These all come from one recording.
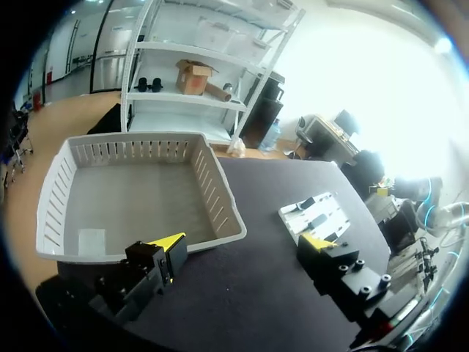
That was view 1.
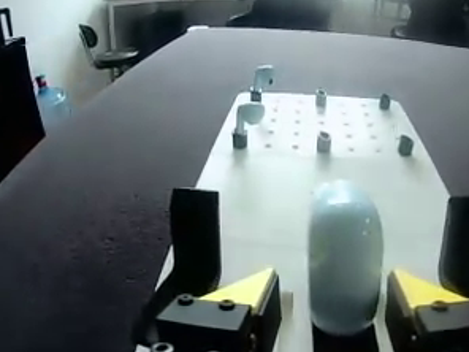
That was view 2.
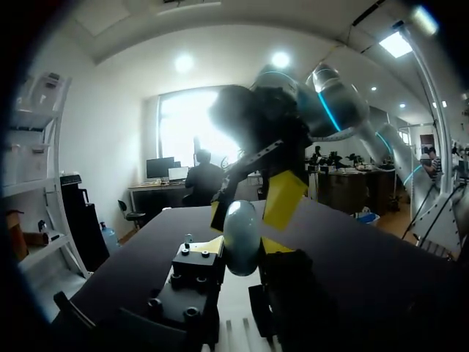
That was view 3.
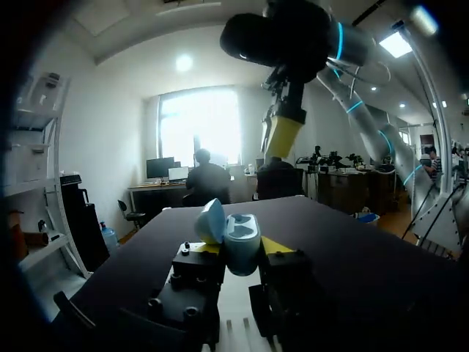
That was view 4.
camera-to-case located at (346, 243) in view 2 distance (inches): 3.6
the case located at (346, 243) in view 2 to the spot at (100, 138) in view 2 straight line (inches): 9.7
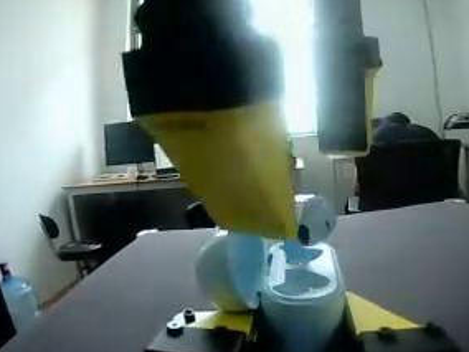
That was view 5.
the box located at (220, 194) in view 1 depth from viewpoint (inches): 9.9
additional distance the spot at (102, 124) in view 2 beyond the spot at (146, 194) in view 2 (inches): 3.6
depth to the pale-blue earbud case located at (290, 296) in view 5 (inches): 3.7
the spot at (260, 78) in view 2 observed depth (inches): 11.4
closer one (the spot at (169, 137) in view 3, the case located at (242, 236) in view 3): case located at (242, 236) in view 3
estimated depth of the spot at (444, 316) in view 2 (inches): 2.6
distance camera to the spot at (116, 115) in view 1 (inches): 39.1
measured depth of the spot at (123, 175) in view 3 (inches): 73.7
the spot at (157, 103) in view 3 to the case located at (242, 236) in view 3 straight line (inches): 133.2
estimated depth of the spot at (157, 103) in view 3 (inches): 99.9
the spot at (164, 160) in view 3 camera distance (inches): 92.3
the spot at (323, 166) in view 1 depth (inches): 27.8
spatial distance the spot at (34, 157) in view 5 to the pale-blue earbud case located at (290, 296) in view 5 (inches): 95.3
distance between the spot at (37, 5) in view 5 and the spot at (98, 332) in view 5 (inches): 100.3
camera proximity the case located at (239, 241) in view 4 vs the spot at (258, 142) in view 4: case located at (239, 241) in view 4
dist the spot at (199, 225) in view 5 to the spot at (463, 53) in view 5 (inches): 99.4
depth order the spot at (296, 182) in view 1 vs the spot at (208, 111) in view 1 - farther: spot at (208, 111) in view 1
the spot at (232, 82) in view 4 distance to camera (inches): 101.5
